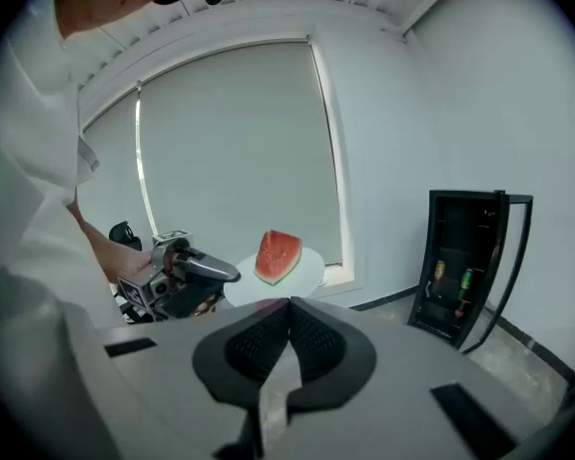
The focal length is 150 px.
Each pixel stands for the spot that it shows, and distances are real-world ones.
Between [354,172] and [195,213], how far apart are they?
121.7 centimetres

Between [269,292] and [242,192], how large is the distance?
98.7 cm

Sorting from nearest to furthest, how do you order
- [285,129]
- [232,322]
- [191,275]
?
[232,322] → [191,275] → [285,129]

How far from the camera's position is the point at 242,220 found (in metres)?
1.11

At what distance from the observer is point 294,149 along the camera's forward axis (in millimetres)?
1007

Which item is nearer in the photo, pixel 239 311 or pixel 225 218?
pixel 239 311

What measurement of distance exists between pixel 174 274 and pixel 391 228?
4.226 feet

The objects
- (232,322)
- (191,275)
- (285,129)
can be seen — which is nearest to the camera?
(232,322)

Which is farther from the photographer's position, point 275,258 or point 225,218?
point 225,218

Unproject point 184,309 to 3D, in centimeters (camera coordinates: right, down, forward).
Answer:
(-14.3, 11.0, 17.3)

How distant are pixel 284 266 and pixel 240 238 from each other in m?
1.00

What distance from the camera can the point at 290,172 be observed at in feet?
3.43

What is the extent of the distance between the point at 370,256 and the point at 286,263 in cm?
108.8

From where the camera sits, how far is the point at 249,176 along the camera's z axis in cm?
103.6

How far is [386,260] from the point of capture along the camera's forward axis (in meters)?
1.08

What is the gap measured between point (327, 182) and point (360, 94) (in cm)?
74.1

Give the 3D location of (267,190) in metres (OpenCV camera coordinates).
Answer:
(-0.149, -0.289, 1.068)

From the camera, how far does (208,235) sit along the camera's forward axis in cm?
112.1

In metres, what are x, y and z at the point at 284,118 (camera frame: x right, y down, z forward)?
(-0.033, -0.813, 0.946)

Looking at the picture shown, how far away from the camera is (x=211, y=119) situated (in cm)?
91.5

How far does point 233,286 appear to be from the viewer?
0.20 meters

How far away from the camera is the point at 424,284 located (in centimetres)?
69.7
